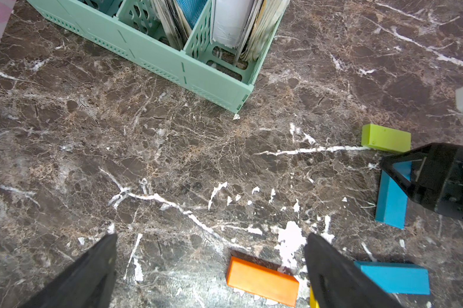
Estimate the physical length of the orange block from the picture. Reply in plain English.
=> That's around 92 mm.
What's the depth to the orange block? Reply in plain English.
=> The orange block sits about 252 mm away.
